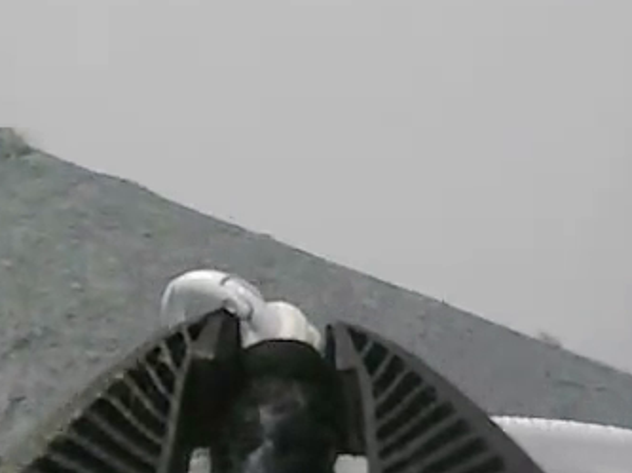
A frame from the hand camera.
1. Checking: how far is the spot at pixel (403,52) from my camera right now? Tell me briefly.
49.7 centimeters from the camera.
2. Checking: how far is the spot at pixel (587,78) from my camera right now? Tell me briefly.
46.4 centimeters from the camera.
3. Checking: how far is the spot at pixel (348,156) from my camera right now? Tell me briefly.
53.9 centimeters from the camera.
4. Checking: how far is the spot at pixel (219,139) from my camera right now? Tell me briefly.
56.9 centimeters from the camera.
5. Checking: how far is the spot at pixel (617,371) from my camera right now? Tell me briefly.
51.5 centimeters from the camera.
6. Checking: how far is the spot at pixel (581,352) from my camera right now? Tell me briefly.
53.0 centimeters from the camera.
